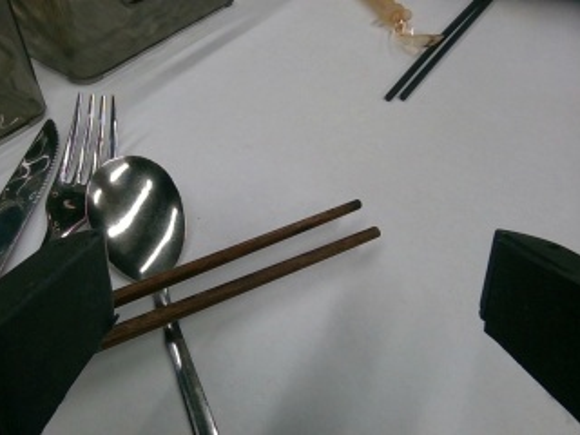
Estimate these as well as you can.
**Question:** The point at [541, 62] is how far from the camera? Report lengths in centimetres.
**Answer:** Approximately 31.5 cm.

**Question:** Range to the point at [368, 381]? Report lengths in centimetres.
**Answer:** Around 13.7 cm.

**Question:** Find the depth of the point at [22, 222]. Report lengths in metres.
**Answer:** Maybe 0.144 m.

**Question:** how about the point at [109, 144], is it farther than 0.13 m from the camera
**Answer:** yes

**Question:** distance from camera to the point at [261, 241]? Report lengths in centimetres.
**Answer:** 15.1 cm, roughly.

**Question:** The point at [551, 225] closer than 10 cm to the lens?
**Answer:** no

